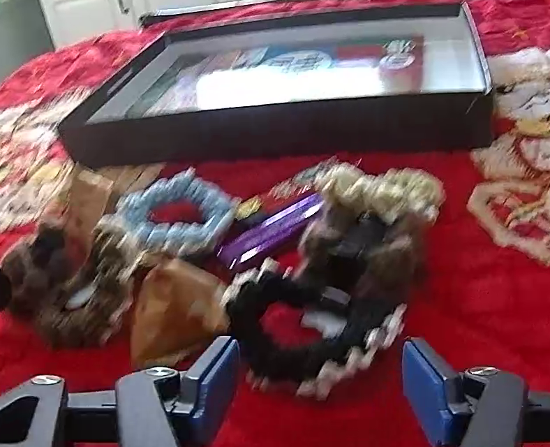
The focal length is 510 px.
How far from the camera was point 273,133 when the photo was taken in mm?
335

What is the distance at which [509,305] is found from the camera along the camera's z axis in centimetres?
20.5

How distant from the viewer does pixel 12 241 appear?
33.4 centimetres

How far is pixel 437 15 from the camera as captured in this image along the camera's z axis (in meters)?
0.453

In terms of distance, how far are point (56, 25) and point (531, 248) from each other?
2.264m

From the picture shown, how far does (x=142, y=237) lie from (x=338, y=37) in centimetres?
32.5

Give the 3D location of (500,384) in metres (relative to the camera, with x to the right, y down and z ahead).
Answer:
(0.041, 0.030, 0.086)

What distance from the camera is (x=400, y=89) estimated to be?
0.383m

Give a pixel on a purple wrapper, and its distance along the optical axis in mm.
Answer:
(269, 229), 271 mm

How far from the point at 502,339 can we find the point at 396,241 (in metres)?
0.060

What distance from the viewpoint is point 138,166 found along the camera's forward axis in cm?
37.8

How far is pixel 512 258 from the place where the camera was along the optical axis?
0.226m

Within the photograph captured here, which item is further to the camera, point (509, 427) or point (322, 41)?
point (322, 41)

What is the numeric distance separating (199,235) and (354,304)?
9.7 centimetres

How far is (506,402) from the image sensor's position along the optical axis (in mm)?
79

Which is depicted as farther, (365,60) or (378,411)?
(365,60)

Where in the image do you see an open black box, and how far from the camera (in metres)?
[283,131], 0.332 metres

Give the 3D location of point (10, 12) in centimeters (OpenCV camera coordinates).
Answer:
(-118.0, -91.4, 194.3)

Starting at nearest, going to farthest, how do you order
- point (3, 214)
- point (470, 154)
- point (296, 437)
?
point (296, 437)
point (470, 154)
point (3, 214)
